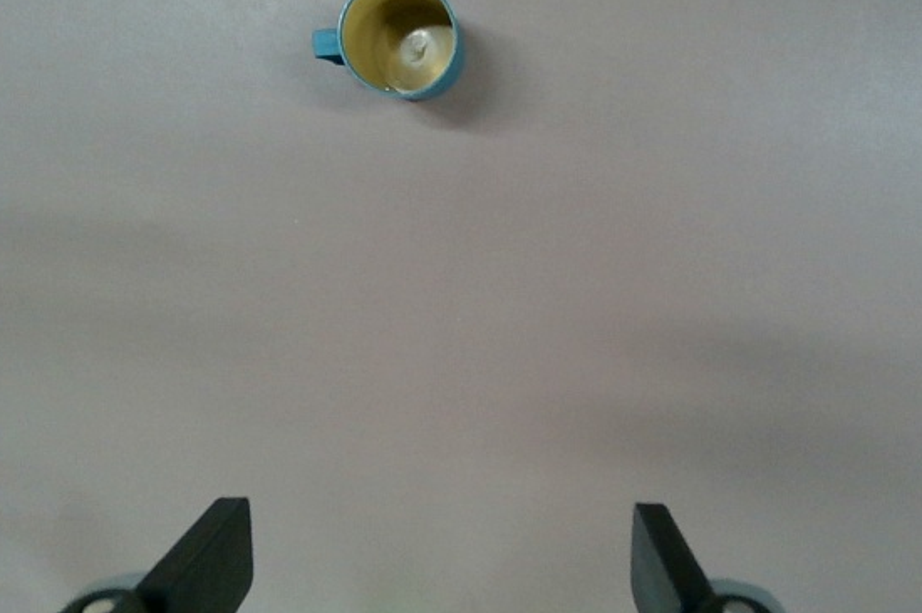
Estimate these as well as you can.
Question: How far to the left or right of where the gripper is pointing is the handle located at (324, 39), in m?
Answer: Left: 0.106 metres.

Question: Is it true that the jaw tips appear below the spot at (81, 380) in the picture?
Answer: Yes.

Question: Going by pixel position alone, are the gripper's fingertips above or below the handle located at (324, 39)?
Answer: Below.

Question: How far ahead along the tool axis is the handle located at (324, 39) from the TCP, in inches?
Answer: About 12.9 inches.

